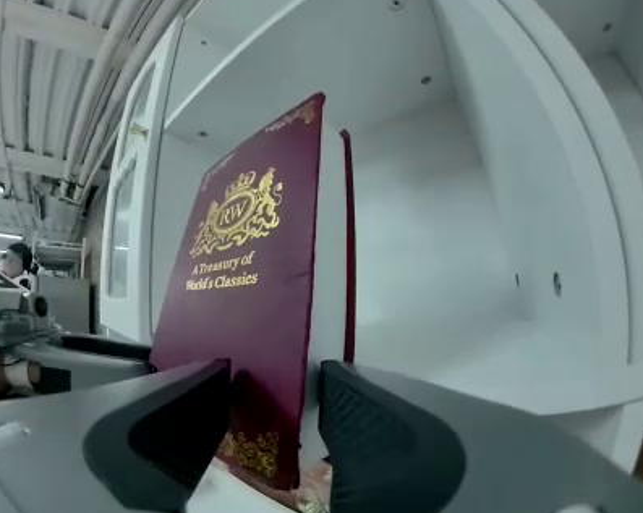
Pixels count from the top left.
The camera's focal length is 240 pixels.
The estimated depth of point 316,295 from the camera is 10.4 cm.
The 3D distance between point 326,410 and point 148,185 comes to 34.4 cm.
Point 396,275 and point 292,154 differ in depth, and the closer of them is point 292,154.
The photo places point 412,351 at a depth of 33.1 cm.
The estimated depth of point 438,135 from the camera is 32.0 cm.
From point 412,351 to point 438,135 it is 30.5 cm.
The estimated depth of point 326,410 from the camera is 8.9 cm.
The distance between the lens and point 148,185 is 27.7 cm.
